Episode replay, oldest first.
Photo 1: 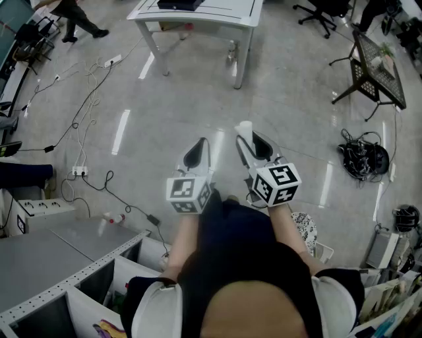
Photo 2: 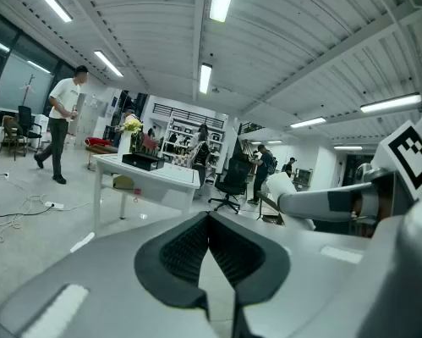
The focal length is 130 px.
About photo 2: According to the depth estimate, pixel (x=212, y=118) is 17.5 feet from the camera.
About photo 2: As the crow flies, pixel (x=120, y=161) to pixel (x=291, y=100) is 12.7 feet.
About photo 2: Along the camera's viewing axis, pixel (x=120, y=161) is 2.7 feet out.
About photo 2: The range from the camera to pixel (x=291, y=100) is 9.1 feet.
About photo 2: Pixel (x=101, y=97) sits 11.0 feet from the camera.
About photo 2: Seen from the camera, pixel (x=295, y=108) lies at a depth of 10.3 feet.
